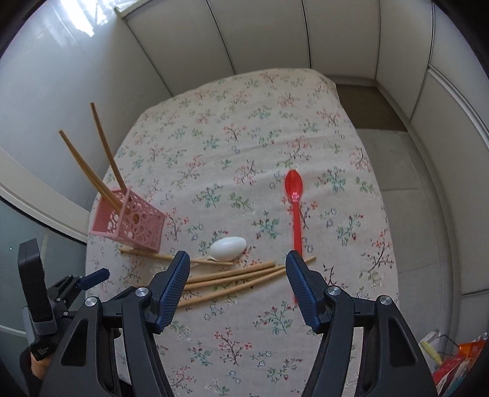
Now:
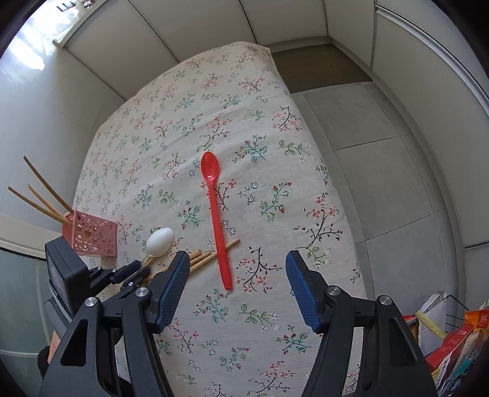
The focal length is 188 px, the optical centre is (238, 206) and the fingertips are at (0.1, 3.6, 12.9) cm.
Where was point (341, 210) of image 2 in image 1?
[392, 244]
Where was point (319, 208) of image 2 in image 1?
[381, 240]
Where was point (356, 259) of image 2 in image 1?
[398, 285]
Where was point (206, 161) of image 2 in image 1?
[292, 178]
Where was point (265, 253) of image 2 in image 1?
[335, 273]
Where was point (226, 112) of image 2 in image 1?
[306, 136]
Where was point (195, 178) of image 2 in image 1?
[276, 191]
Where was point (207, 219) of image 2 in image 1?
[285, 233]
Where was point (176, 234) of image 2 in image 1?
[248, 242]
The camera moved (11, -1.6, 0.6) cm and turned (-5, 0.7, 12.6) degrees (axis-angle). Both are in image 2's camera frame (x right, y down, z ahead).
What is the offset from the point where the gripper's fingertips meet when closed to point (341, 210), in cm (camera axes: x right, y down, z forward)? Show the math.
In image 1: (392, 244)
Lens distortion: too large to triangulate
Depth ≈ 20.6 cm
Right of the camera ≈ 12.5 cm
Down from the camera ≈ 0.5 cm
Offset = (right, down, depth) − fingertips = (12.5, 0.5, 20.6) − (0.1, 3.6, 12.9) = (12.4, -3.1, 7.7) cm
Between the fingers? no
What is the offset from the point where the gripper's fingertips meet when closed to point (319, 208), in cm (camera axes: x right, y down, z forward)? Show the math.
In image 1: (381, 240)
Lens distortion: too large to triangulate
Depth ≈ 20.7 cm
Right of the camera ≈ 9.5 cm
Down from the camera ≈ 0.2 cm
Offset = (right, down, depth) − fingertips = (9.5, 0.2, 20.7) − (0.1, 3.6, 12.9) = (9.4, -3.4, 7.8) cm
Between the fingers? no
